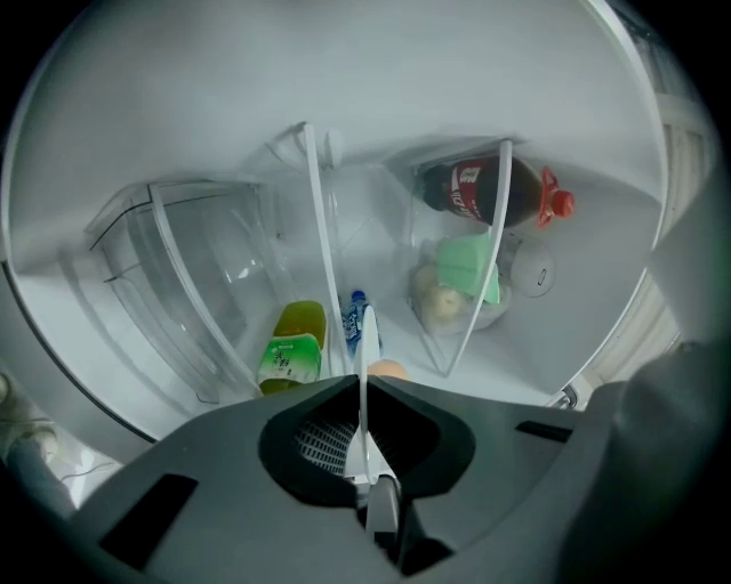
The direct distance between the red-capped cola bottle at pixel (491,191) and the pale green packet at pixel (466,265) works out to 111 mm.
Looking at point (268,144) and the red-capped cola bottle at pixel (491,191), the camera sits closer to point (268,144).
A string stretched from point (324,157) to point (352,184) would measure 132 mm.
Point (324,157) sits 234 mm from the camera.
Measured from the camera, point (383,290) is 516 mm away.
The nearer to the camera, of point (428,345) and the pale green packet at pixel (466,265), is the pale green packet at pixel (466,265).
The real-world distance between point (428,345) and point (268,144) is approximately 457 mm.
When point (433,261) and point (352,184) are compared by distance to the camera, the closer is point (352,184).
